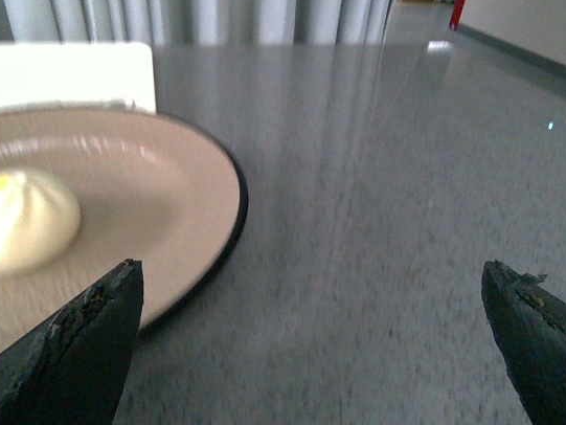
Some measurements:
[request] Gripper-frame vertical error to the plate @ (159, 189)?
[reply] Down 6.5 cm.
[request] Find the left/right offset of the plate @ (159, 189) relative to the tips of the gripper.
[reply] Left 7.7 cm.
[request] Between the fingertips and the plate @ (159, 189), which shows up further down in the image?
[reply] The fingertips.
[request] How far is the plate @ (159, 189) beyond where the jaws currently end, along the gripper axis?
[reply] 14.3 cm.
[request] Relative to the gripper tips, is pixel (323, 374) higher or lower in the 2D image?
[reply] Lower.
